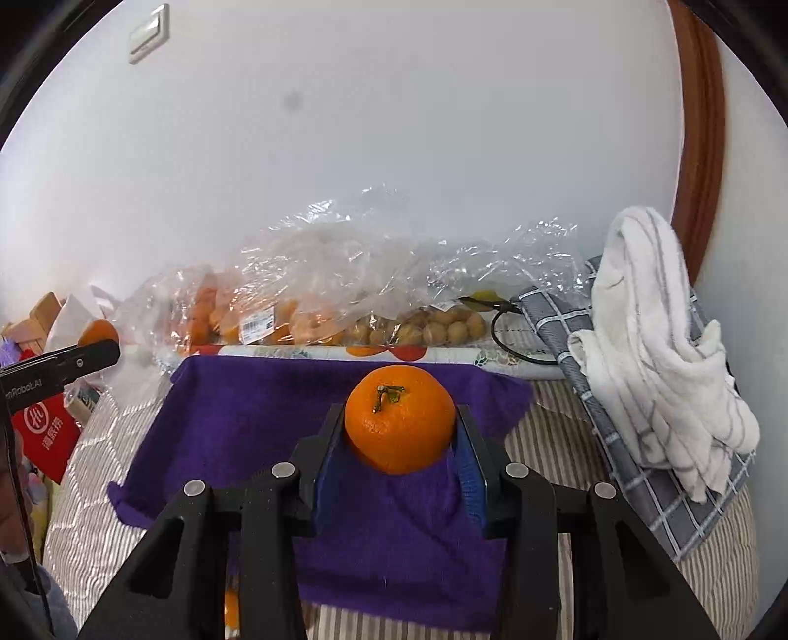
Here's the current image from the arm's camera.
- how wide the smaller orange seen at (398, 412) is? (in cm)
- 3.9 cm.
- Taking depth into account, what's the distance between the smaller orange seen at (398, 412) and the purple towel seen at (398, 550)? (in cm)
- 15.3 cm.
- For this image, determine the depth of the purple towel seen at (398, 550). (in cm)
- 17.9 cm.
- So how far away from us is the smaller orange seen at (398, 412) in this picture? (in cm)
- 9.7 cm.
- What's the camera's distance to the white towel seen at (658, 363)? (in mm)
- 173 mm.
